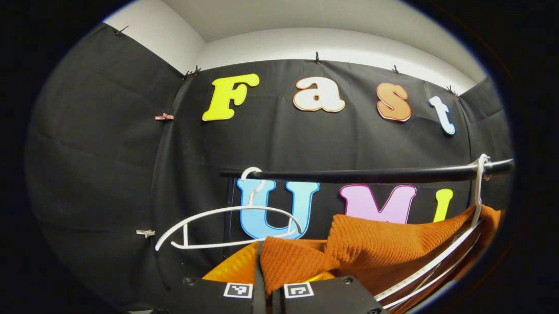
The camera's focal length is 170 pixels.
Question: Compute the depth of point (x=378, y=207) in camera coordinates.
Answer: 53.7 cm.

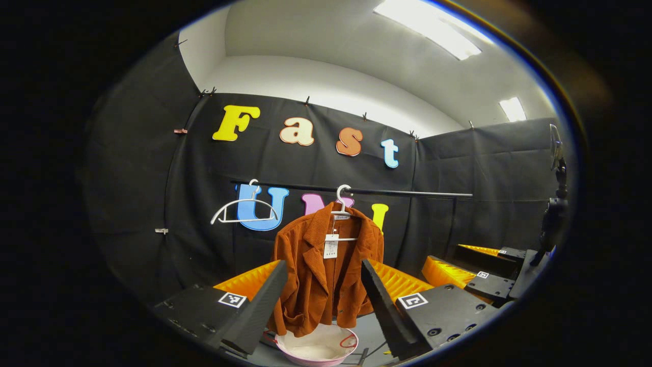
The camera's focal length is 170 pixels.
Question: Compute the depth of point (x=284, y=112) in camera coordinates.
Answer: 101.1 cm.

